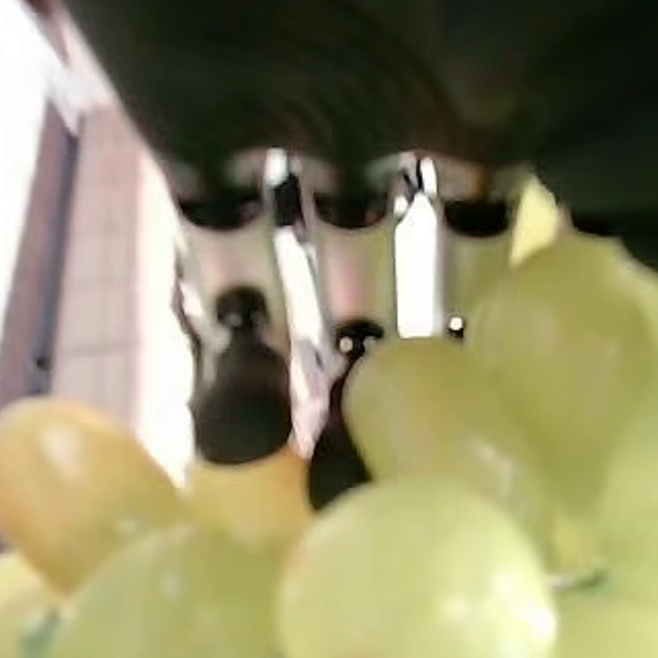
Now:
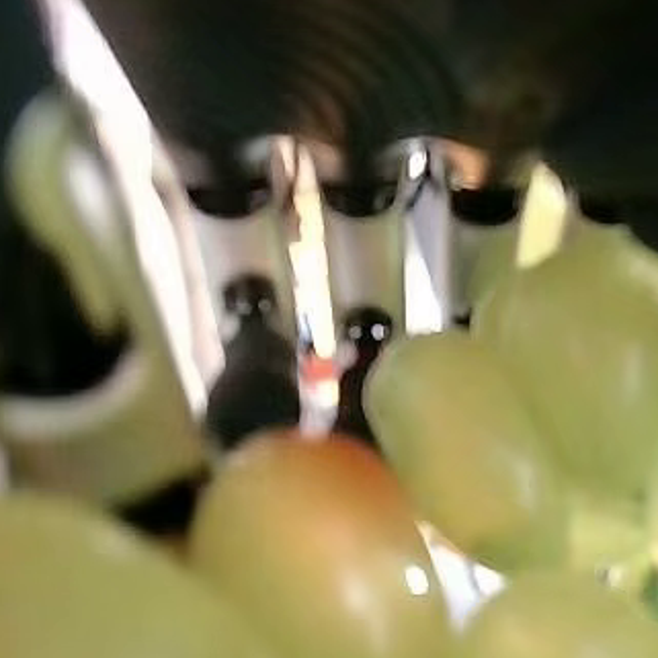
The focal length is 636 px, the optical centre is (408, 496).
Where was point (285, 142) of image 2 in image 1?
on the gripper
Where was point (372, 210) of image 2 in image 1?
on the gripper
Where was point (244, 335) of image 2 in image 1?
on the gripper
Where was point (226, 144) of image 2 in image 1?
on the gripper
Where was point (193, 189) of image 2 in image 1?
on the gripper
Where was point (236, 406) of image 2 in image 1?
on the gripper
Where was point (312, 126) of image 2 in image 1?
on the gripper
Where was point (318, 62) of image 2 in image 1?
on the gripper
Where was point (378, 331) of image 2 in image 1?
on the gripper
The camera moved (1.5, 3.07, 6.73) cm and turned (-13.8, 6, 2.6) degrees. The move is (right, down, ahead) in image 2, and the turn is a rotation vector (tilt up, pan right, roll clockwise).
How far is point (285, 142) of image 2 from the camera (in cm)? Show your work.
Same point in image 1: it moves with the camera, so can't triangulate
Estimated depth ≈ 7.9 cm
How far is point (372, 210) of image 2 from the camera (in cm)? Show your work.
Same point in image 1: it moves with the camera, so can't triangulate
Estimated depth ≈ 9.7 cm
